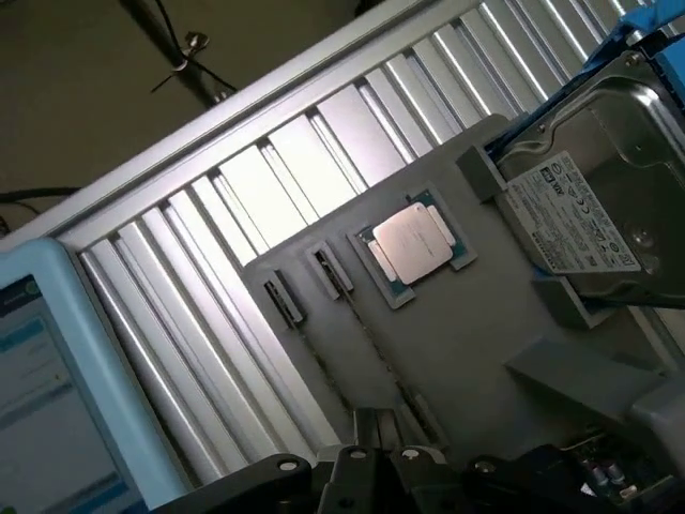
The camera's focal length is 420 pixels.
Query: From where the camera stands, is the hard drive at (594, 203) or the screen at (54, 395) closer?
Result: the hard drive
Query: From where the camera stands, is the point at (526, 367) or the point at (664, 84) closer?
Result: the point at (664, 84)
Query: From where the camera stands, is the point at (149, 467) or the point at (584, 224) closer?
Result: the point at (584, 224)
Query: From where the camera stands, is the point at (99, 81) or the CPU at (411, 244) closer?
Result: the CPU at (411, 244)
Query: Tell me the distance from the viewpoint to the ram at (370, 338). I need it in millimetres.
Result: 274 millimeters
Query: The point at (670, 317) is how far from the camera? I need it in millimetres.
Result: 286 millimeters
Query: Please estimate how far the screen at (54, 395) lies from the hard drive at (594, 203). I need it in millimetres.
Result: 309 millimeters
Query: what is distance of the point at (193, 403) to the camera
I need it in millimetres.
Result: 281 millimeters
